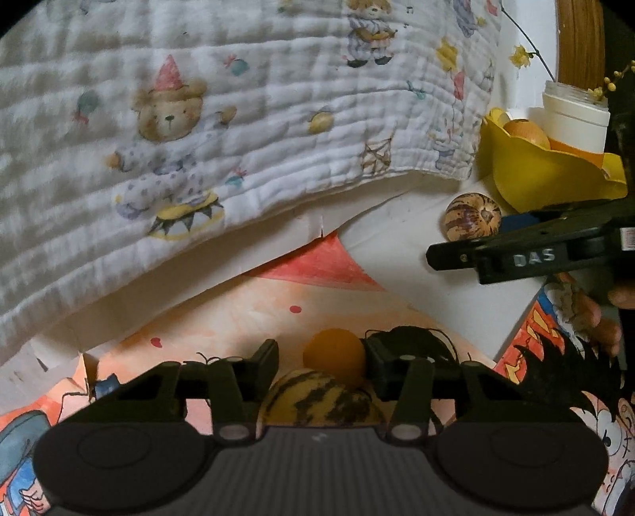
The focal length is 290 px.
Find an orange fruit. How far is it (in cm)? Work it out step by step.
Location: (334, 354)
Endpoints: (309, 341), (365, 365)
Size in pixels = sqrt((365 - 309)**2 + (365 - 341)**2) = 61 px
Real size ~ 3.0 cm
Distance = focal length * real size / size in pixels = 290 * 3.0 / 61 = 14.3 cm
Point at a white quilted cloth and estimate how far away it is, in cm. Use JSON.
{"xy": [237, 118], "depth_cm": 11.4}
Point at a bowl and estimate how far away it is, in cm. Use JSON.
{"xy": [535, 174], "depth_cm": 21.4}
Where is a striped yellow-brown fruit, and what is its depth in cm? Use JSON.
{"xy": [317, 399], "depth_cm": 9.9}
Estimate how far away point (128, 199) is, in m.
0.092
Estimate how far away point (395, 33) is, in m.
0.133
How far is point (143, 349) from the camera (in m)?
0.161
